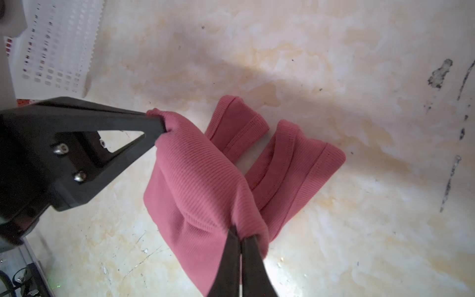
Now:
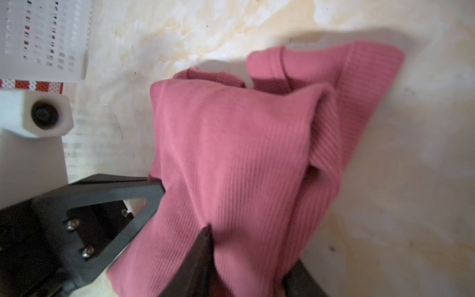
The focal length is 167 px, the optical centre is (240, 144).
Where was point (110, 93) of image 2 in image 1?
hidden
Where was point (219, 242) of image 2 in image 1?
moved
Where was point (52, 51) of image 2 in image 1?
[61, 75]
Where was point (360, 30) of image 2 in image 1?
[295, 106]
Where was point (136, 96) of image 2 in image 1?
hidden
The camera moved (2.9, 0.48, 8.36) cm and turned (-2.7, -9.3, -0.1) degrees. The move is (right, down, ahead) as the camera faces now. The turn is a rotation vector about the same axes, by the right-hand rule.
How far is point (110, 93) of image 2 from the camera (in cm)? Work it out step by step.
Same point in image 1: hidden, so can't triangulate
Depth by eye ≈ 25.4 cm
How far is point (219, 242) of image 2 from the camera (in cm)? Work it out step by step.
Same point in image 1: it moved, so can't triangulate
Depth by eye ≈ 8.2 cm
